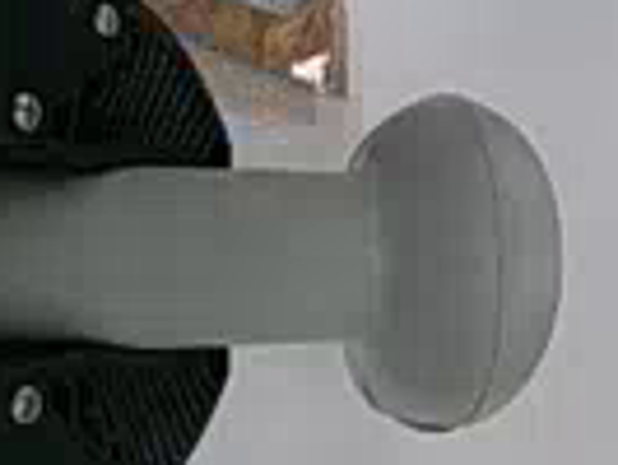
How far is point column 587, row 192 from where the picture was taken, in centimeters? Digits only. 39.7
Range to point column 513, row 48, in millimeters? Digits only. 391
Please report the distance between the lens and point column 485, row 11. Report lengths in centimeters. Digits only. 38.6
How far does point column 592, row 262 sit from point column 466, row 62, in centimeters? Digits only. 9.3
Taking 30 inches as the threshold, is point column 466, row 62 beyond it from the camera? no
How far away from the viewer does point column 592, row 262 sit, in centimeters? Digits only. 38.8
